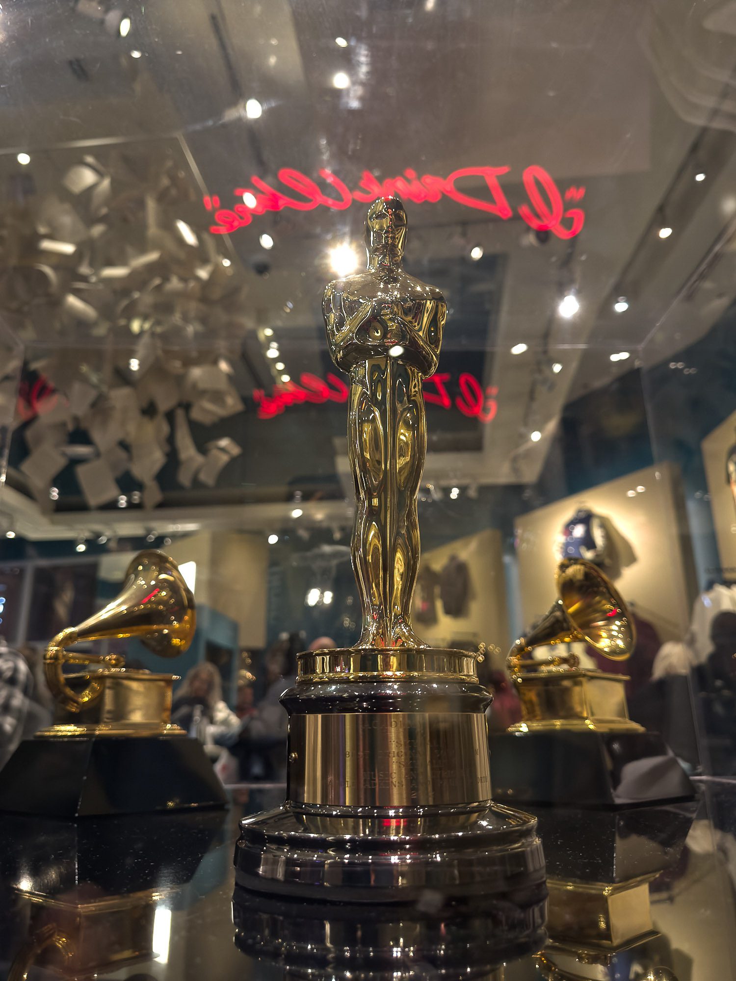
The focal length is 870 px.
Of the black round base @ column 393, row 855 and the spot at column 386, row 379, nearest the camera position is the black round base @ column 393, row 855.
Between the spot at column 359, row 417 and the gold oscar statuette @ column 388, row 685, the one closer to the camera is the gold oscar statuette @ column 388, row 685.
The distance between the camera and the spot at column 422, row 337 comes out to 451 millimetres.
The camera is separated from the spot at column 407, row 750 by 381 millimetres.
